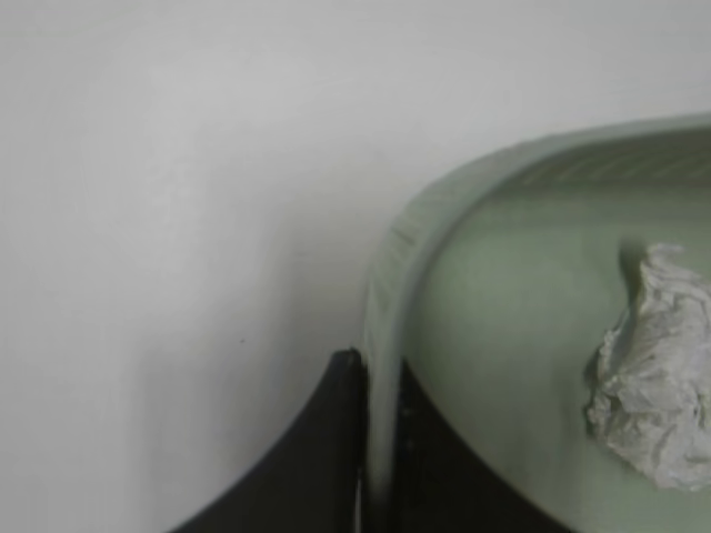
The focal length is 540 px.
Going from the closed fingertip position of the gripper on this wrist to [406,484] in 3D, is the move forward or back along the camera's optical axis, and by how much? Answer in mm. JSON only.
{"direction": "back", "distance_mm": 46}

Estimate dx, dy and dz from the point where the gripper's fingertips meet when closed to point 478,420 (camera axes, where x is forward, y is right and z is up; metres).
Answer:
(0.053, 0.036, -0.021)

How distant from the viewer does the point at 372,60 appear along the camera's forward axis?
0.19 meters

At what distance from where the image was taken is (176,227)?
0.610ft

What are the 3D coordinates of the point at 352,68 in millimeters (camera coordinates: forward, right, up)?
(192, -2, 64)

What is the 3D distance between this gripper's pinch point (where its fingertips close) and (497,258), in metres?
0.07

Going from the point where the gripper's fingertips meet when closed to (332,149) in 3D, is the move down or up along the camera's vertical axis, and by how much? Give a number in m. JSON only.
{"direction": "up", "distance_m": 0.068}

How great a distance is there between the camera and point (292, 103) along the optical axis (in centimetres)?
19.0

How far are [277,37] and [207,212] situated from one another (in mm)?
65

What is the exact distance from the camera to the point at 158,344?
0.19m

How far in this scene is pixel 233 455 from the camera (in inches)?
7.61

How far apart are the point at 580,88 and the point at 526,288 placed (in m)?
0.09

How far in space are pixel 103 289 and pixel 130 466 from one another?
0.200 ft

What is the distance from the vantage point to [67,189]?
17.9 centimetres

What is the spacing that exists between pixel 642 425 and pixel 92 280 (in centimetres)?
18.4

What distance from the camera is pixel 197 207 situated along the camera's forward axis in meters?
0.19

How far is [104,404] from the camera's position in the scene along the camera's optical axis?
18.4cm

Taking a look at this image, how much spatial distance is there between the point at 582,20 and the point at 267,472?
200mm

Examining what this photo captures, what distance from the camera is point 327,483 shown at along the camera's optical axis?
0.07 m

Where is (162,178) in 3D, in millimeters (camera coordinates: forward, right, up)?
(184, -66, 25)

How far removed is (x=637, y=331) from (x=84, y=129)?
189 mm

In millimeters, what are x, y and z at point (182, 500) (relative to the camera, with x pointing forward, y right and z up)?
(190, -61, -86)
